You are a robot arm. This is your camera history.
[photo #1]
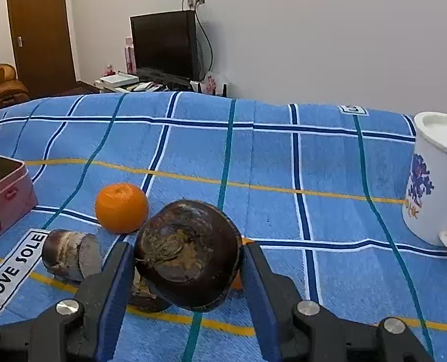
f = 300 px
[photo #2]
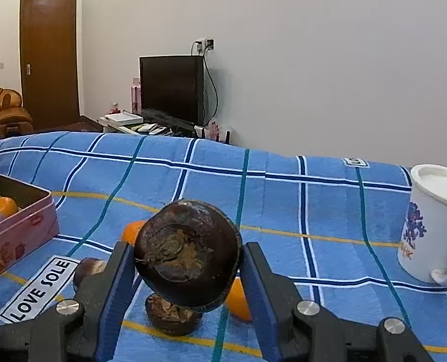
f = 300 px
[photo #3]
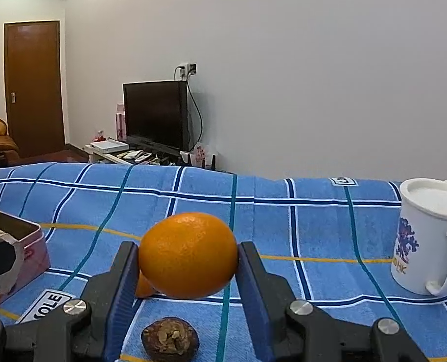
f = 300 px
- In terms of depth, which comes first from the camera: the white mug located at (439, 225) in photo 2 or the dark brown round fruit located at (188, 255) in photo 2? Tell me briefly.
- That would be the dark brown round fruit.
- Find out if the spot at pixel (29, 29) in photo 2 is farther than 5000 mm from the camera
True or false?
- False
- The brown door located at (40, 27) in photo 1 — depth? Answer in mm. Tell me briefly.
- Depth: 3238 mm.
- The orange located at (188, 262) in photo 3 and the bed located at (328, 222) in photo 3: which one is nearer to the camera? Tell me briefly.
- The orange sits closer.
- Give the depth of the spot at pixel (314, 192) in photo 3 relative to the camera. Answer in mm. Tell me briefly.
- It's roughly 378 mm from the lens.
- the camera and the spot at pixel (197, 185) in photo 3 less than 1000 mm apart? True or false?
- True
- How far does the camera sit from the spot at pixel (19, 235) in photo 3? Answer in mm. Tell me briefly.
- Roughly 293 mm from the viewpoint.
